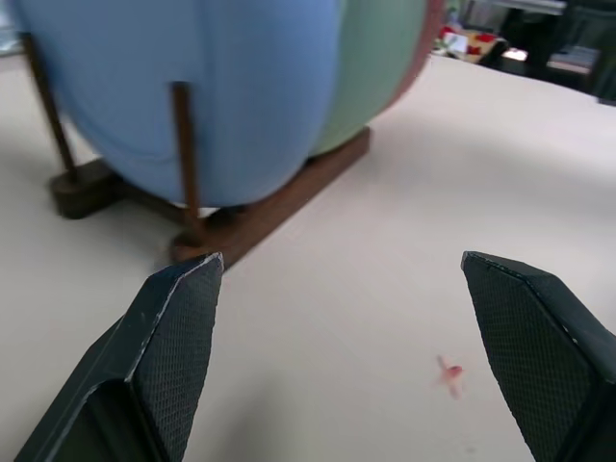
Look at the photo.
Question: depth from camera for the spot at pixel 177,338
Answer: 7.2 cm

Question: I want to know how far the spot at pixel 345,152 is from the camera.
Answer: 29.0 cm

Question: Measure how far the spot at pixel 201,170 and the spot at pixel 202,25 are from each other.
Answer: 6.0 cm

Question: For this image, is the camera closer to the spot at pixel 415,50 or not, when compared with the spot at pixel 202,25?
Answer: no

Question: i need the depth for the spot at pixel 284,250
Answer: 22.5 cm

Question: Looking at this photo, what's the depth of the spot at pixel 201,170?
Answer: 16.5 cm

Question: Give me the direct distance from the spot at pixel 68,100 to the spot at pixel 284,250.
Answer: 13.4 cm

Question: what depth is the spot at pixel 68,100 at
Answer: 18.7 cm

